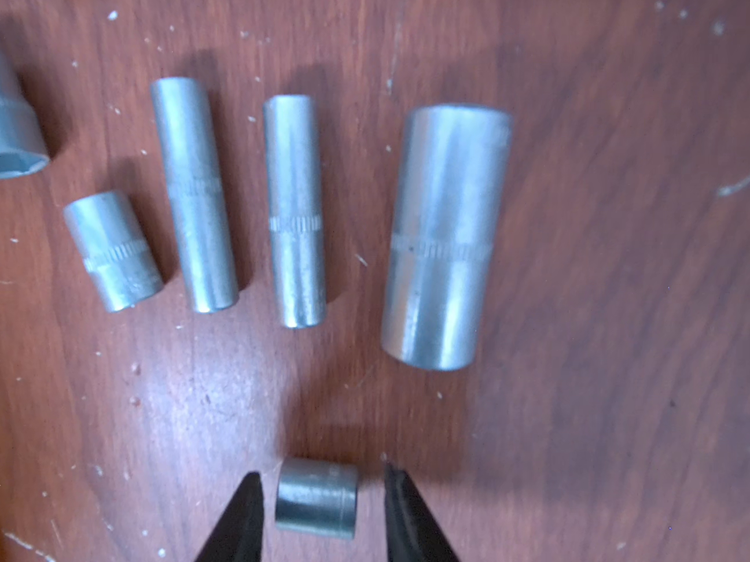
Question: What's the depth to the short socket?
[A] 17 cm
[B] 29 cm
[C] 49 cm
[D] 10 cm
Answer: [D] 10 cm

